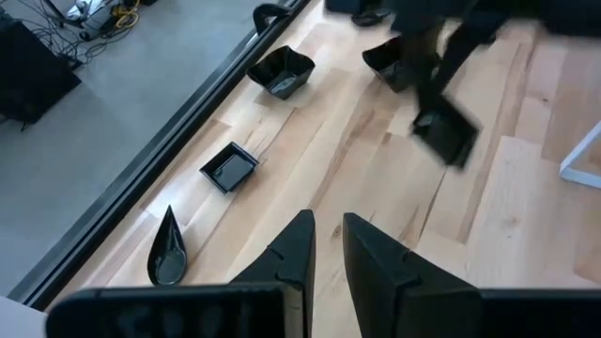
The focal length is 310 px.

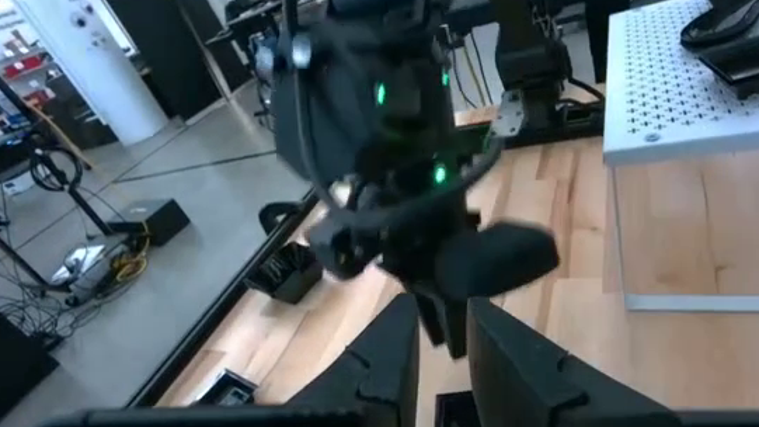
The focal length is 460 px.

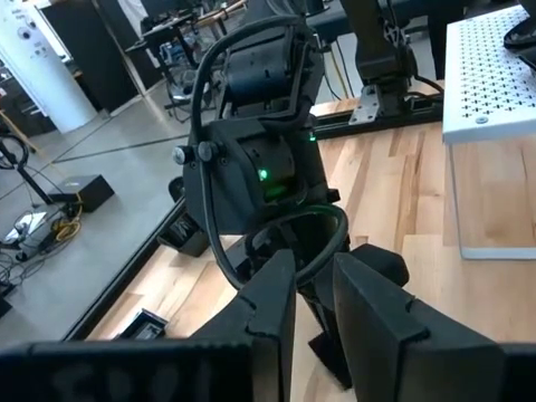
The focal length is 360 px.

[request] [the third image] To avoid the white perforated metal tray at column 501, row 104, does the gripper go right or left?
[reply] Left.
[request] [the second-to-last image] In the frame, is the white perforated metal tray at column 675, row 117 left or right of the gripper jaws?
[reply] Right.
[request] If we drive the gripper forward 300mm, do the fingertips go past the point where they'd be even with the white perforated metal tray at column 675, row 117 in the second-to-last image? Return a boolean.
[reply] True
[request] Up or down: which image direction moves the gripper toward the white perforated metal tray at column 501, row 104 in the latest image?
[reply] Up.
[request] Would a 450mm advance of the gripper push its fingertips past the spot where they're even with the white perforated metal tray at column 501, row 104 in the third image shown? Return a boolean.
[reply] True
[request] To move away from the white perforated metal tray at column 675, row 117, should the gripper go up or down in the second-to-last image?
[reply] Down.
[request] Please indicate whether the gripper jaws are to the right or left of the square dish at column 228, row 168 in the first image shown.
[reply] Right.
